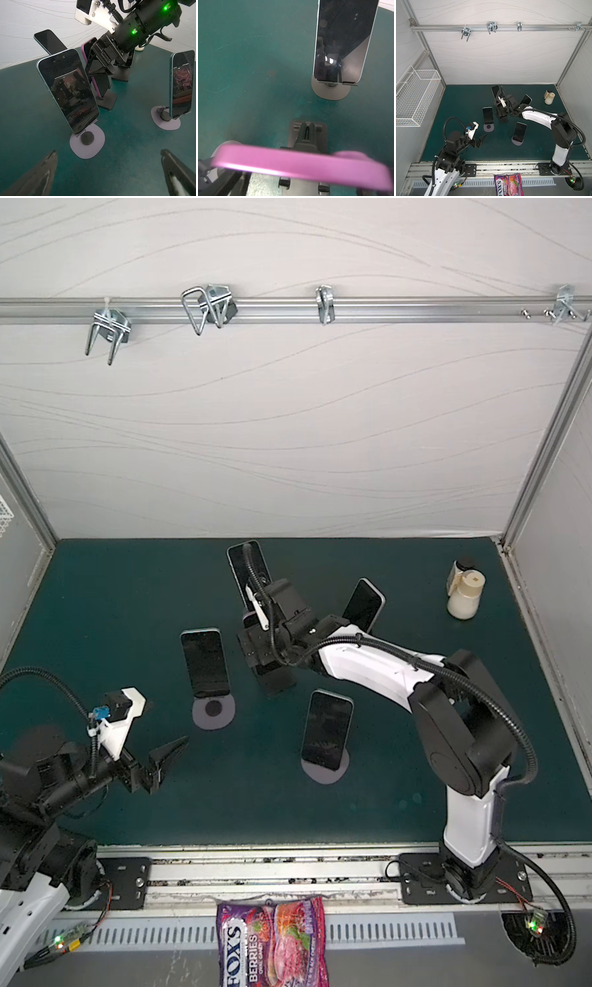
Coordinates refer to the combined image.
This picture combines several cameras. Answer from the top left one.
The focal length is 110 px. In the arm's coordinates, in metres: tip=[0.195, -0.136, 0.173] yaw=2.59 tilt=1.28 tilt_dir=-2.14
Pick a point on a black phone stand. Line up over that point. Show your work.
Black phone stand: at (107, 101)
Where the gripper would land: (103, 191)
Error right in the image ≈ 0.009 m
Error up in the image ≈ 0.212 m
Image right, in the arm's axes = (cos(yaw), sin(yaw)) = (cos(2.59), sin(2.59)) = (-0.852, 0.524)
Image up, in the arm's axes = (-sin(yaw), cos(yaw)) = (-0.524, -0.852)
Move = error right · image right + error up · image up = 0.009 · (-0.852, 0.524) + 0.212 · (-0.524, -0.852) = (-0.119, -0.176) m
Goal = tip + move = (0.195, -0.136) + (-0.119, -0.176) = (0.076, -0.312) m
Length of the move = √((-0.119)² + (-0.176)²) = 0.212 m
Lined up before moving (within 0.02 m)? 0.212 ≥ 0.02, so no
